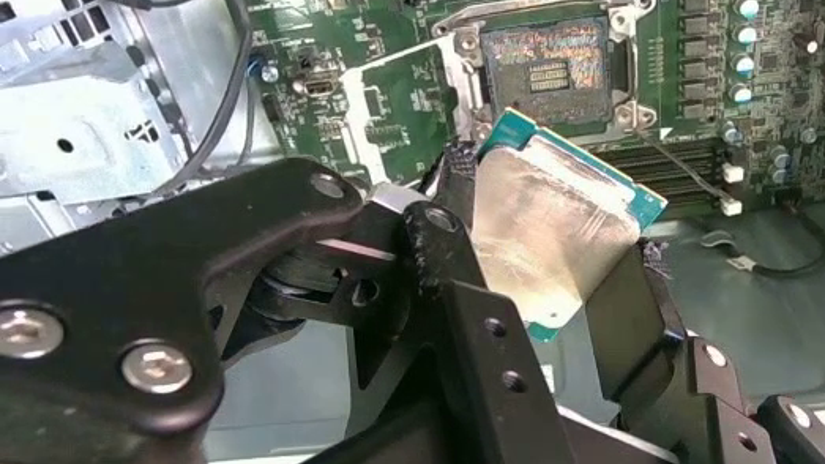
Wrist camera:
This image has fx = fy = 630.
To tow the chip at pixel (x=548, y=70) toward the nearer side edge of the picture, do you pull it left?
=> No.
If only the right half of the picture were kept, would the chip at pixel (x=548, y=70) be cropped out?
=> No.
